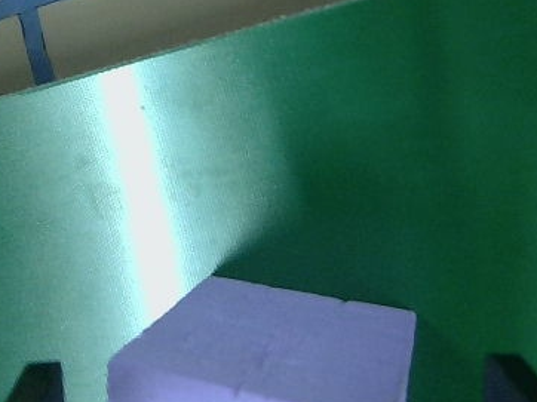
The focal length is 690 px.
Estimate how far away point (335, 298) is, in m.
0.19
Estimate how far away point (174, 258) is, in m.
0.20
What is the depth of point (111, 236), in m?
0.21
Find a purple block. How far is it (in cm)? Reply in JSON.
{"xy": [263, 383], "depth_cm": 14.1}
